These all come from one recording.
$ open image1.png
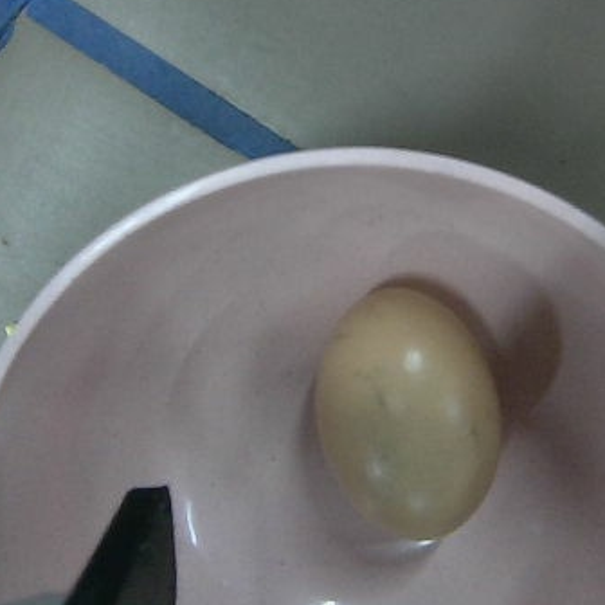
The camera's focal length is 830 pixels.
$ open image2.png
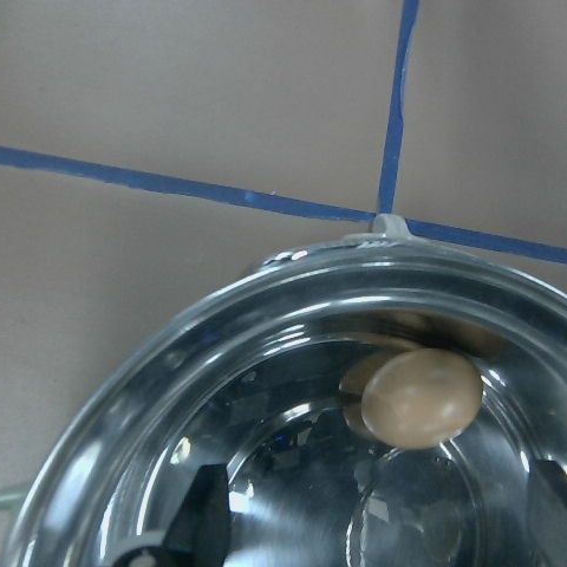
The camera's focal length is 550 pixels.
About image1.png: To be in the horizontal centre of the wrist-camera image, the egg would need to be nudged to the left.
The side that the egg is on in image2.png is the right.
